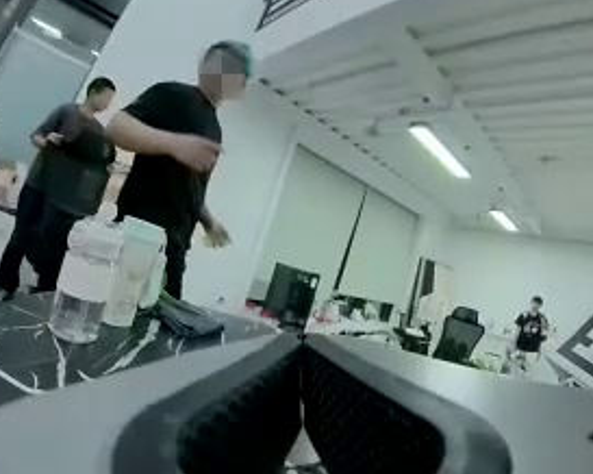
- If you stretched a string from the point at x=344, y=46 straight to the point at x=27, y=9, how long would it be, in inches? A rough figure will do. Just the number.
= 114
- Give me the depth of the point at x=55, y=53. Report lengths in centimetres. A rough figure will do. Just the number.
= 232
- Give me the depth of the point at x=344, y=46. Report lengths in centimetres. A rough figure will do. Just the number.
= 206
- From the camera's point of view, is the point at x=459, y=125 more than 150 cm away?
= Yes.
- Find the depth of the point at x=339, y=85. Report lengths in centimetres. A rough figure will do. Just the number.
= 302
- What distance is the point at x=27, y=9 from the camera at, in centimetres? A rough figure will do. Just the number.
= 202
